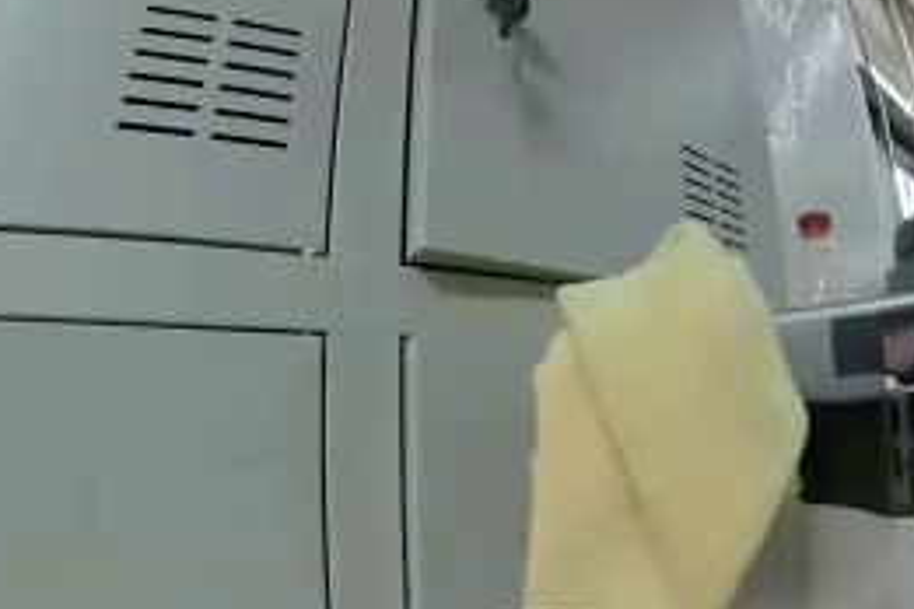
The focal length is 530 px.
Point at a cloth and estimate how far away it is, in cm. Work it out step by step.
Position in the image: (656, 435)
Edges: (535, 405), (801, 449)
Span in pixels = √((801 − 535)² + (449 − 405)²) = 270 px
Physical span ≈ 8.6 cm
Depth = focal length × physical span / span in pixels = 530 × 8.6 / 270 = 16.9 cm
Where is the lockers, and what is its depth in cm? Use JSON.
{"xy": [57, 134], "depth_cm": 15.0}
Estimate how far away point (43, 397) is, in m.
0.144
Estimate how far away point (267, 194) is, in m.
0.191
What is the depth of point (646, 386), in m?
0.161
